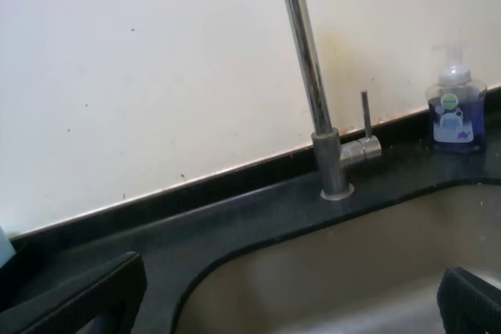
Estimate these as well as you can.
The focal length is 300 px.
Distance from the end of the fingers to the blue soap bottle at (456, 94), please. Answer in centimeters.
43.5 centimeters

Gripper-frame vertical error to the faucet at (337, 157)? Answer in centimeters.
down by 10.0 centimeters

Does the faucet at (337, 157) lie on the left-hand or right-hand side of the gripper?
right

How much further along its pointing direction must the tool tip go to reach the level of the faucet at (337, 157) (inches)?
11.2 inches

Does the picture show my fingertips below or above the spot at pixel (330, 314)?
above

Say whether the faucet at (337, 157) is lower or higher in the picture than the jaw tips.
higher

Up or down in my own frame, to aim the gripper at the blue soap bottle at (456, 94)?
down

